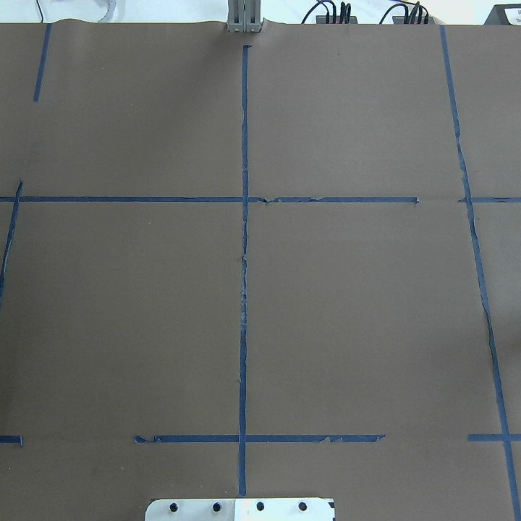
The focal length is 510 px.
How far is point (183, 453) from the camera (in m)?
0.75
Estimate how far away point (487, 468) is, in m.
0.74
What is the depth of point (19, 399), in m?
0.77
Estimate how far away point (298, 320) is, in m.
0.82
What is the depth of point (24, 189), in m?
0.90
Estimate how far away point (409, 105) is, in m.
0.98
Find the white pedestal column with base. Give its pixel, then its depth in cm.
(202, 509), 71.0 cm
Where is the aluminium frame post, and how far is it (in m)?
(243, 16), 0.989 m
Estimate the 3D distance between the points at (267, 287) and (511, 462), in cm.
45.0
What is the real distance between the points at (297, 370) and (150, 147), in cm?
48.2
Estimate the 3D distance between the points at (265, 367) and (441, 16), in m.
0.92
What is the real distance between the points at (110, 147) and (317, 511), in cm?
70.0
